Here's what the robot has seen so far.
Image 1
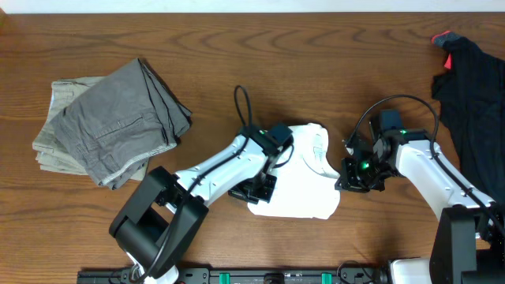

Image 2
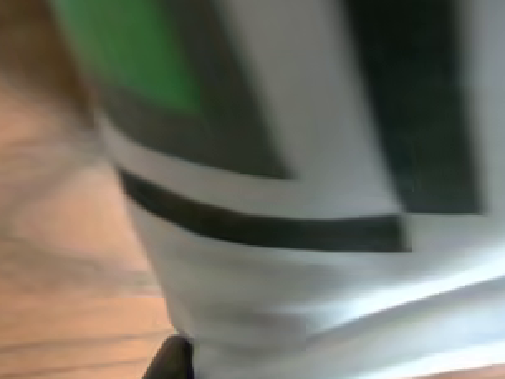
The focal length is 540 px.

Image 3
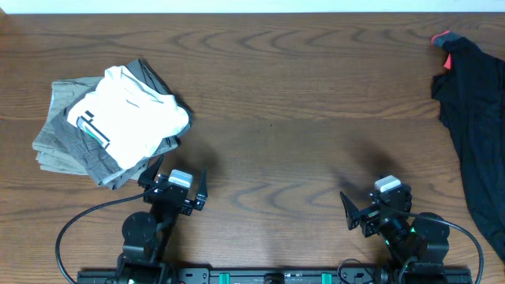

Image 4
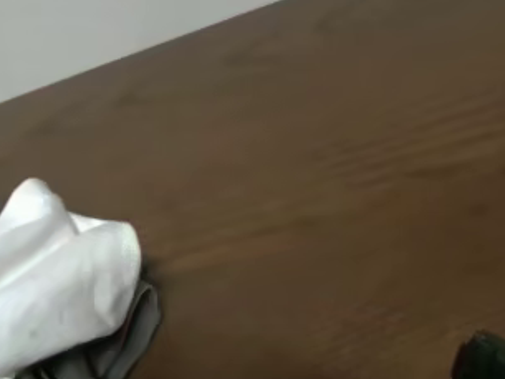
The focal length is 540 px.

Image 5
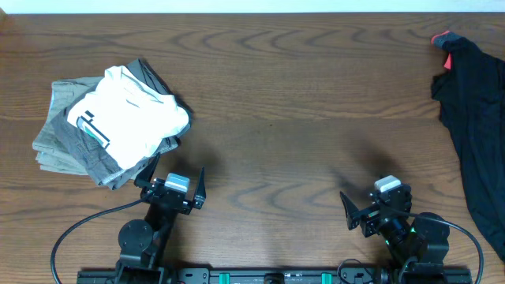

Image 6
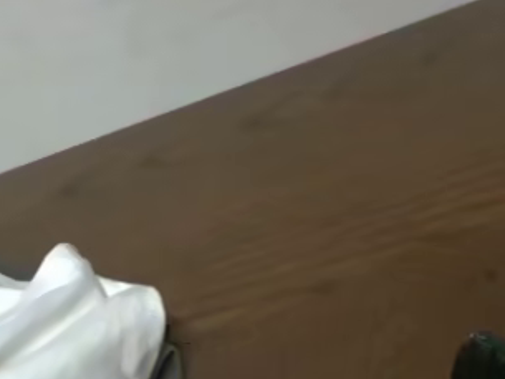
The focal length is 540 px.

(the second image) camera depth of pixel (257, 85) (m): 0.089
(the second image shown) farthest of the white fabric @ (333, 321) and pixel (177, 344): white fabric @ (333, 321)
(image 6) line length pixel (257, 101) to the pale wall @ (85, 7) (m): 0.209
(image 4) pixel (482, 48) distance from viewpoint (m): 0.442
